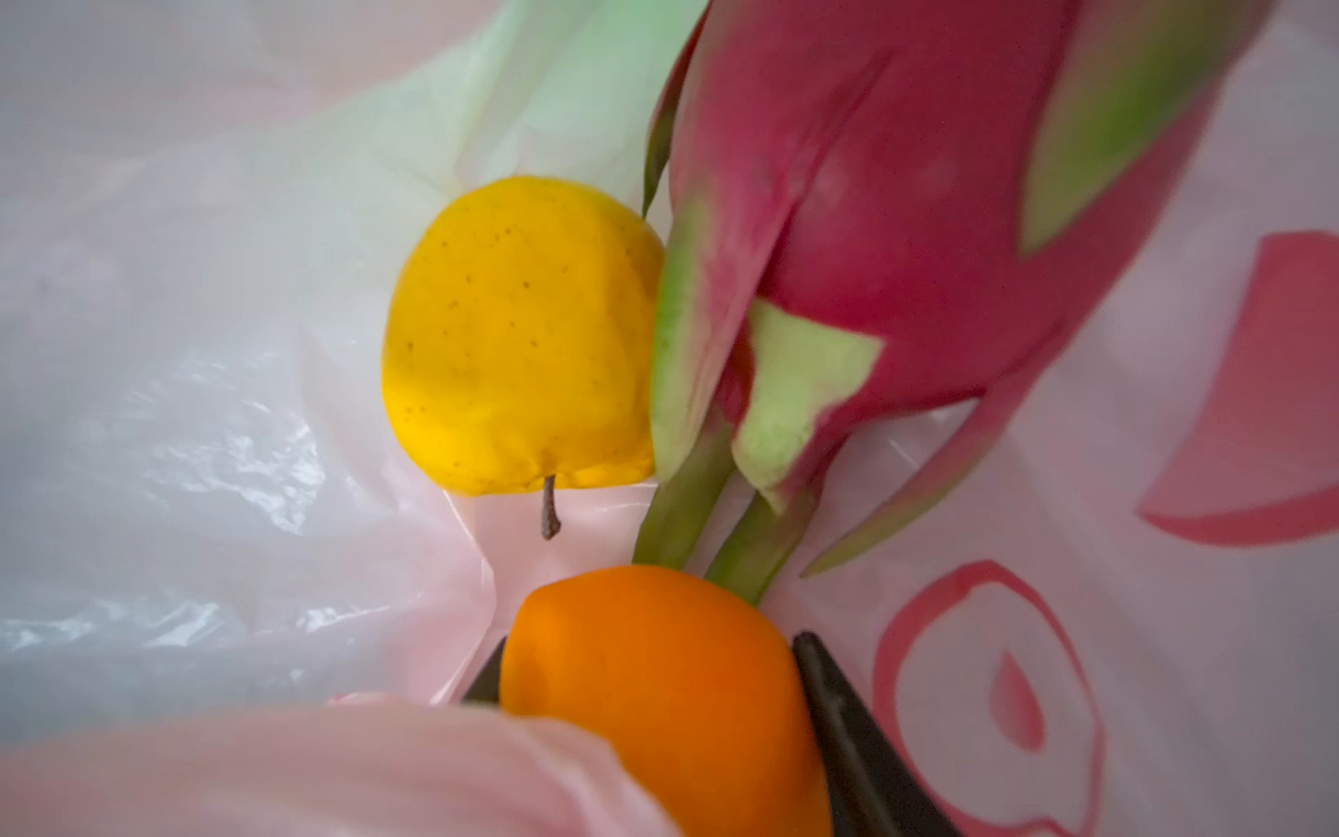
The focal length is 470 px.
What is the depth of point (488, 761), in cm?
6.3
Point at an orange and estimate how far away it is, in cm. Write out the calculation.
Position in the image: (653, 695)
Opposite edges: (636, 778), (754, 608)
Span in pixels = √((754 − 636)² + (778 − 608)²) = 207 px
True span ≈ 3.2 cm
Depth = focal length × true span ÷ span in pixels = 470 × 3.2 ÷ 207 = 7.3 cm
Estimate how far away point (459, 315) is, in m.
0.085
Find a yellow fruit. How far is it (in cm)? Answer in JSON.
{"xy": [522, 340], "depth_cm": 8.5}
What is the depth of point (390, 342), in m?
0.094
